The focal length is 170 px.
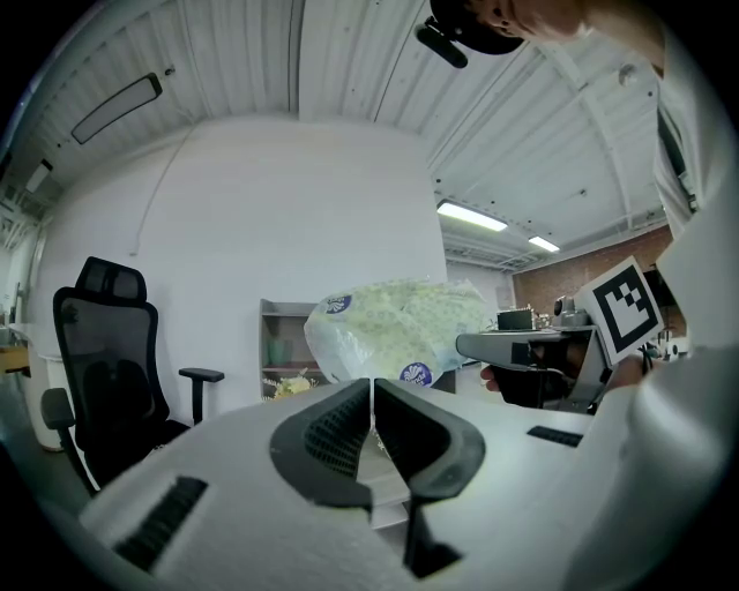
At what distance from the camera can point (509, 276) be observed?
4.19 metres

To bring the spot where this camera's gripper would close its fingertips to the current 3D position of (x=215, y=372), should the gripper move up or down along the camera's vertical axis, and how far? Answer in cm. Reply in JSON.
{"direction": "down", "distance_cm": 26.3}

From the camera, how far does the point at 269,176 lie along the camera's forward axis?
767 mm

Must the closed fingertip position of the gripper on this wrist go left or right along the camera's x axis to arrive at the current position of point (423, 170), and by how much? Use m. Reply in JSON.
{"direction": "right", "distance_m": 0.369}

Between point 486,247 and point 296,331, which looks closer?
point 296,331

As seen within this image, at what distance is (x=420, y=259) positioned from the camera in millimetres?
915

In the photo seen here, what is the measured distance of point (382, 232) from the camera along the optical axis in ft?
2.88

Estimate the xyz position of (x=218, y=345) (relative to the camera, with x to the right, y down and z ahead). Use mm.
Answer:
(-655, 224, 600)

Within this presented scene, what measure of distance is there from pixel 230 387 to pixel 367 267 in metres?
0.84

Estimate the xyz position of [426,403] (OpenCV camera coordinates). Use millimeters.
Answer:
(27, 52, 72)

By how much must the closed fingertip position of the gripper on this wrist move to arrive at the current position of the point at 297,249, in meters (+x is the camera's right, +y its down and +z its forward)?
(-0.341, -0.258, 0.644)

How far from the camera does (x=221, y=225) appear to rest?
668mm

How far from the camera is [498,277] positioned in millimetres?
4034

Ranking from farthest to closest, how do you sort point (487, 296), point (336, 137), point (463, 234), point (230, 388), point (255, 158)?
point (487, 296), point (463, 234), point (336, 137), point (255, 158), point (230, 388)

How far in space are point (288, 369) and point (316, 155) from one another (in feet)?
3.77

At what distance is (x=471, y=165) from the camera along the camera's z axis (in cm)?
144.0

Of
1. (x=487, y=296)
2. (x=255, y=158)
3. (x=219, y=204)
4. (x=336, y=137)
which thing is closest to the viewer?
(x=219, y=204)

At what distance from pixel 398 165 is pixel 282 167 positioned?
0.73 metres

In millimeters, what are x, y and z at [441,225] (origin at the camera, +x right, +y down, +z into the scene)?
(1096, -1051, 2454)

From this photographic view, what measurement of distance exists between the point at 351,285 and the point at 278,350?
41.9 cm

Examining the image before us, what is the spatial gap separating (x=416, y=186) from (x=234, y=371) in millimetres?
1411

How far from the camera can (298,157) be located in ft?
2.71

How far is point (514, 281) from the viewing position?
410.7cm

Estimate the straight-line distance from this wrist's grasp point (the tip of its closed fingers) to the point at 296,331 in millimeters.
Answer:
693

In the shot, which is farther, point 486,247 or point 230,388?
point 486,247

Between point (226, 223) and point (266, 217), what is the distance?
0.21 meters

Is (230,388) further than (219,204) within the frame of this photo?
No
